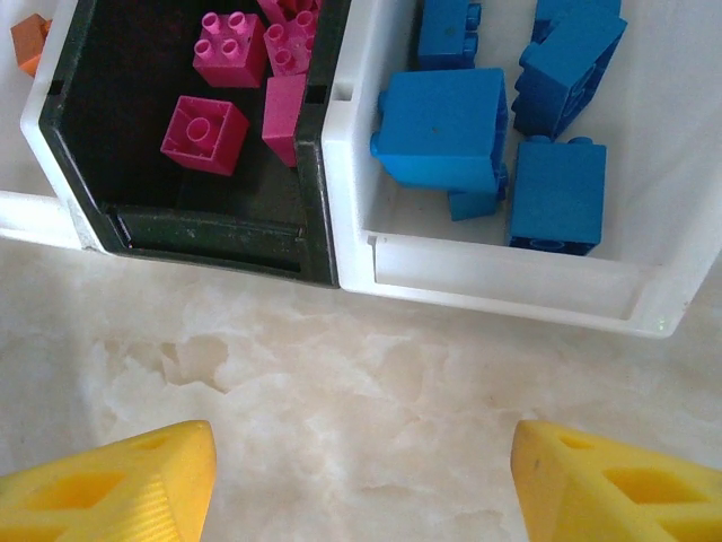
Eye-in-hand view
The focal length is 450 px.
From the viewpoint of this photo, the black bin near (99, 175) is 7.6 inches away.
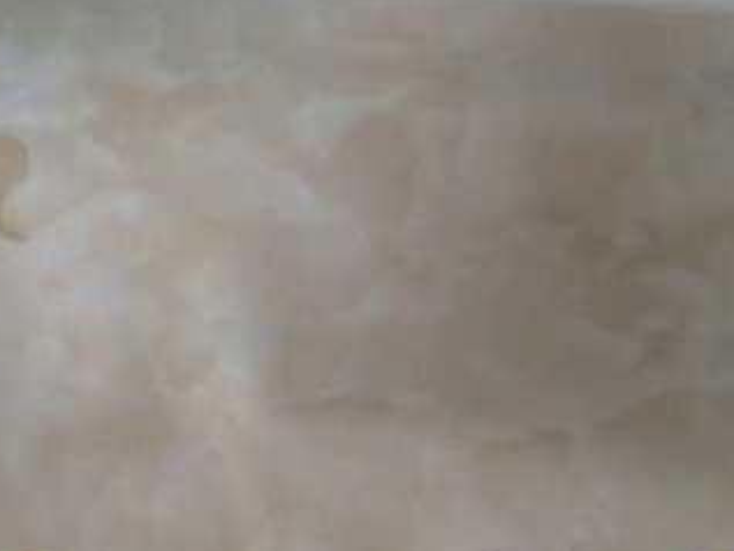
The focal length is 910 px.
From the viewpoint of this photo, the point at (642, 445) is 6.8 inches away.
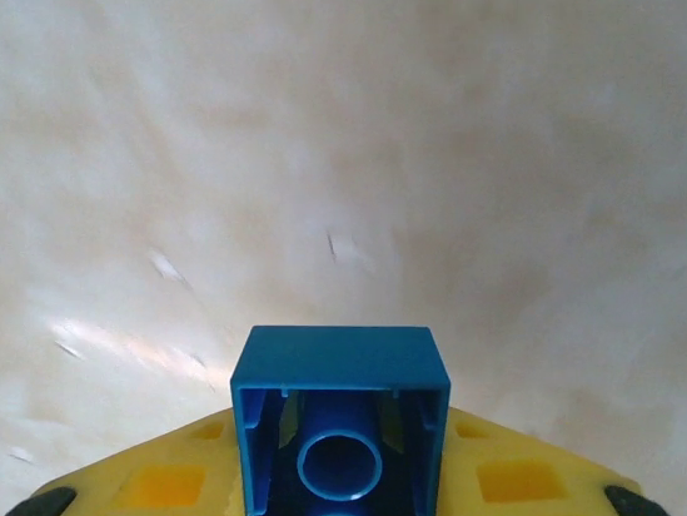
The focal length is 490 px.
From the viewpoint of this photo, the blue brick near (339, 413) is 2.9 inches away.
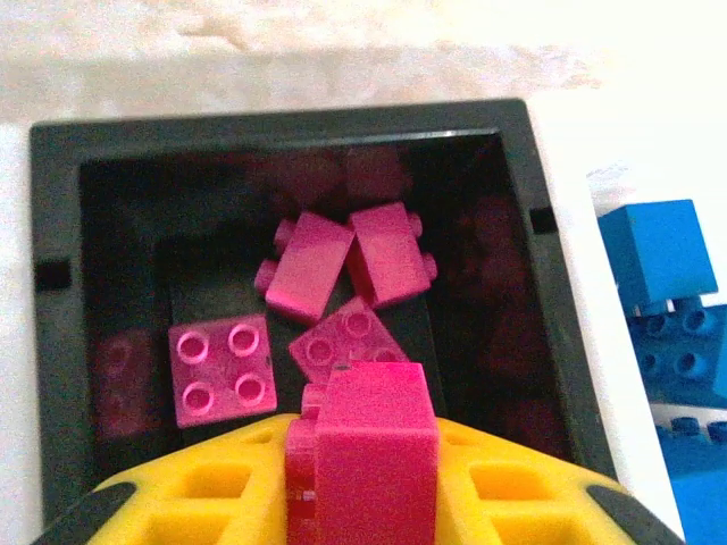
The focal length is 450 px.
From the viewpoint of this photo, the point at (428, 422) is 2.6 inches away.
